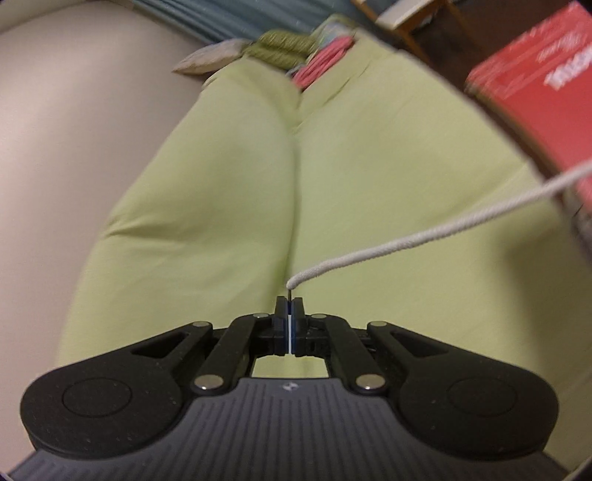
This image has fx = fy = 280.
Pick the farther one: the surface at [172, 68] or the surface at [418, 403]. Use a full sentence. Depth comparison of the surface at [172, 68] and the surface at [418, 403]: the farther is the surface at [172, 68].
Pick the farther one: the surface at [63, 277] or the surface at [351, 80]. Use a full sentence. Depth comparison of the surface at [63, 277] and the surface at [351, 80]: the farther is the surface at [351, 80].
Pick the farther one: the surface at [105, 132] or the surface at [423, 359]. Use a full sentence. Depth comparison of the surface at [105, 132] and the surface at [423, 359]: the farther is the surface at [105, 132].
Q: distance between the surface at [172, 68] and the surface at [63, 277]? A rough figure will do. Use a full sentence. The distance of the surface at [172, 68] from the surface at [63, 277] is about 58 inches.
